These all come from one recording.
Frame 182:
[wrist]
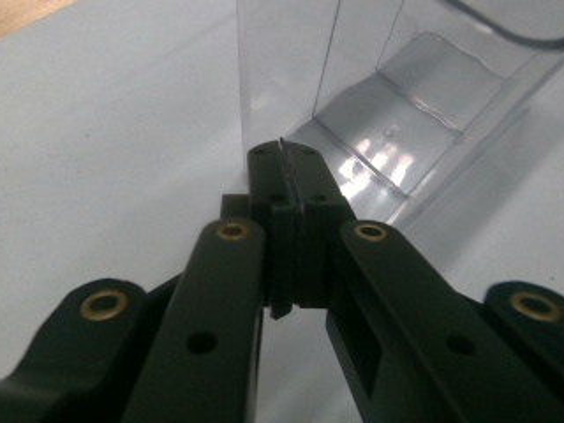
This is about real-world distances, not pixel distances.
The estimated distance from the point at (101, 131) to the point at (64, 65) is 4.5 centimeters.
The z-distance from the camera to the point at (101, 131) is 15.5 centimeters.
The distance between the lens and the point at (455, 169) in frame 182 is 15.9 centimeters.
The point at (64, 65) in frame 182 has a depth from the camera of 17.0 centimeters.
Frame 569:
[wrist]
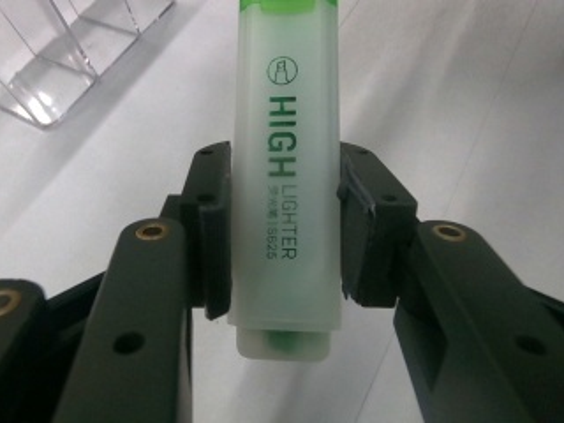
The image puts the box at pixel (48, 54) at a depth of 20.5 centimeters.
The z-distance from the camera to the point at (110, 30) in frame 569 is 23.6 centimeters.
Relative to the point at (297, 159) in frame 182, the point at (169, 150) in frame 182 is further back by 4.4 centimeters.
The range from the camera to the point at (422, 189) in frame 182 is 15.3 centimeters.
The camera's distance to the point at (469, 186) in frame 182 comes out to 15.6 centimeters.
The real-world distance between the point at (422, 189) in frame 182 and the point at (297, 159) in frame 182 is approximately 6.7 centimeters.
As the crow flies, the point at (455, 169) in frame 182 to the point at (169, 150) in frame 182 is 11.6 centimeters.
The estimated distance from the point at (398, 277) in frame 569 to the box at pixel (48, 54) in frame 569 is 22.9 centimeters.
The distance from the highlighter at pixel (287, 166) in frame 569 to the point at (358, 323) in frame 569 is 9.1 centimeters.
